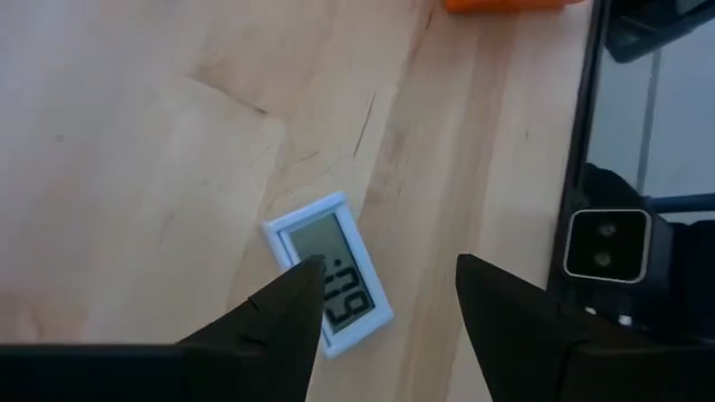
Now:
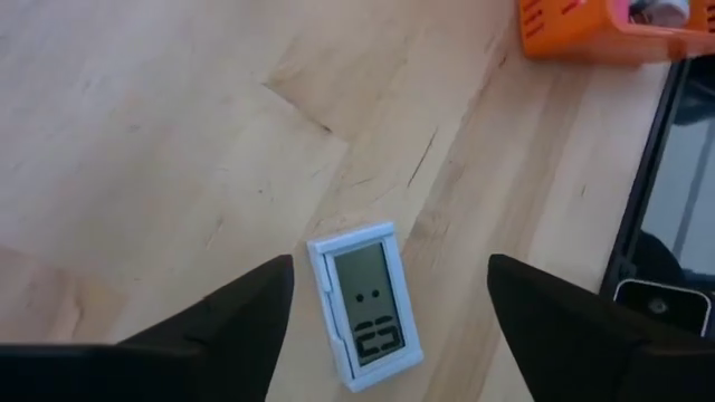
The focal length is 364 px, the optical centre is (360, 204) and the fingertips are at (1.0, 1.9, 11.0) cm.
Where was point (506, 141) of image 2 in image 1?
[444, 98]
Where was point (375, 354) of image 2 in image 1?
[348, 319]
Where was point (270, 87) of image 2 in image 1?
[196, 78]
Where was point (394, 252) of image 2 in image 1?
[349, 221]
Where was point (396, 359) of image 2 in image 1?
[367, 321]
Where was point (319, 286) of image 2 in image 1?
[279, 262]
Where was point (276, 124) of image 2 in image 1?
[209, 113]
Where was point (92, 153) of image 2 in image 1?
[18, 171]
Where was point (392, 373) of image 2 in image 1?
[365, 335]
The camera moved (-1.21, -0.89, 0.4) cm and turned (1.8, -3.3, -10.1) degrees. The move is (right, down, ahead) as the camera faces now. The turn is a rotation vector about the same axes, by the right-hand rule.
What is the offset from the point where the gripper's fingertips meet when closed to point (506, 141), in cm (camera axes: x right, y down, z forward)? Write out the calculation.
Match in image 1: (444, 98)
Lens distortion: small
Corrected for the turn = (444, 98) rotated by (-1.8, 3.3, 10.1) degrees = (482, 127)
Parallax in x = 482 - 506 = -24 px
Pixels from centre = 482 - 360 = 122 px
Depth = (focal length * move right - pixels from centre * move ahead) / parallax = (364 * (-1.21) - 122 * 0.4) / (-24) = (-440.44 - 48.8) / (-24) = -489.24 / (-24) = 20.4 cm
Right of the camera = (x - centre x) * depth / focal length = (506 - 360) * 20.4 / 364 = 8.2 cm
Down from the camera = (y - centre y) * depth / focal length = (141 - 204) * 20.4 / 364 = -3.5 cm
Offset = (right, down, depth) - fingertips = (8.2, -3.5, 20.4) - (1.0, 1.9, 11.0) = (7.2, -5.4, 9.4) cm
Would closing now pinch that exact spot? no
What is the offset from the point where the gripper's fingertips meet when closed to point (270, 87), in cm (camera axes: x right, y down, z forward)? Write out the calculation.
Match in image 1: (196, 78)
Lens distortion: small
Corrected for the turn = (196, 78) rotated by (-1.8, 3.3, 10.1) degrees = (245, 69)
Parallax in x = 245 - 270 = -25 px
Pixels from centre = 245 - 360 = -115 px
Depth = (focal length * move right - pixels from centre * move ahead) / parallax = (364 * (-1.21) - (-115) * 0.4) / (-25) = (-440.44 - (-46)) / (-25) = -394.44 / (-25) = 15.8 cm
Right of the camera = (x - centre x) * depth / focal length = (270 - 360) * 15.8 / 364 = -3.9 cm
Down from the camera = (y - centre y) * depth / focal length = (87 - 204) * 15.8 / 364 = -5.1 cm
Offset = (right, down, depth) - fingertips = (-3.9, -5.1, 15.8) - (1.0, 1.9, 11.0) = (-4.9, -7.0, 4.8) cm
Would closing now pinch that exact spot? no
